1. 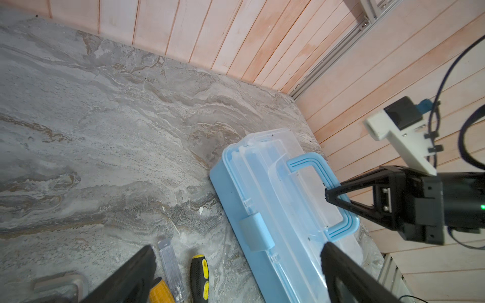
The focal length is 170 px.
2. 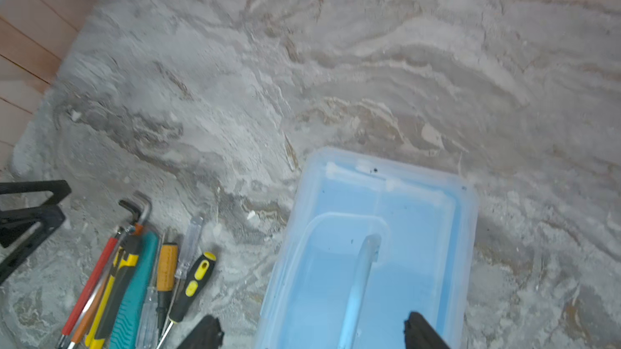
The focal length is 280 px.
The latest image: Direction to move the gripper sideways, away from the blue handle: right.
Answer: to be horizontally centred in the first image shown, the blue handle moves left.
